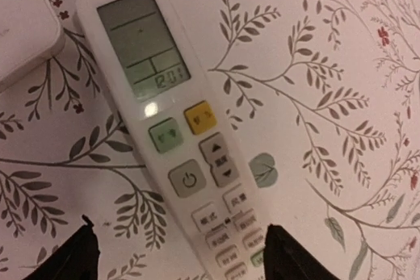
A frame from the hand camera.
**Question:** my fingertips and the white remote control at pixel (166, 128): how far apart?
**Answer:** roughly 1.8 in

